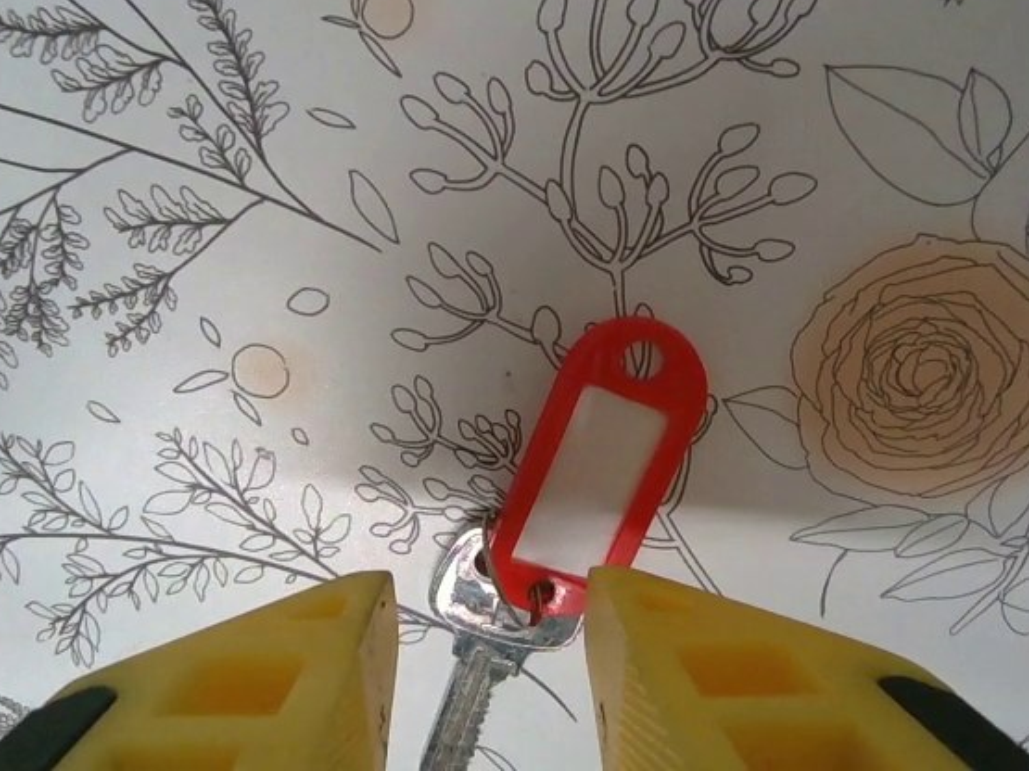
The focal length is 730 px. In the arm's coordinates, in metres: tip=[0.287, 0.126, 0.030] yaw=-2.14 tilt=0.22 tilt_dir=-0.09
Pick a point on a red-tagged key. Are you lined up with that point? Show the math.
Red-tagged key: pixel (597, 458)
Where the gripper would land: (502, 525)
Gap right in the image ≈ 0.014 m
Gap up in the image ≈ 0.011 m
Image right, in the arm's axes = (cos(yaw), sin(yaw)) = (cos(-2.14), sin(-2.14)) = (-0.539, -0.842)
Image up, in the arm's axes = (-sin(yaw), cos(yaw)) = (0.842, -0.539)
Move = gap right * image right + gap up * image up = 0.014 * (-0.539, -0.842) + 0.011 * (0.842, -0.539) = (0.002, -0.018) m
New position = tip + move = (0.287, 0.126) + (0.002, -0.018) = (0.289, 0.108) m
Distance to move = sqrt(0.002^2 + (-0.018)^2) = 0.018 m
Lined up (within 0.02 m)? 0.018 < 0.02, so yes
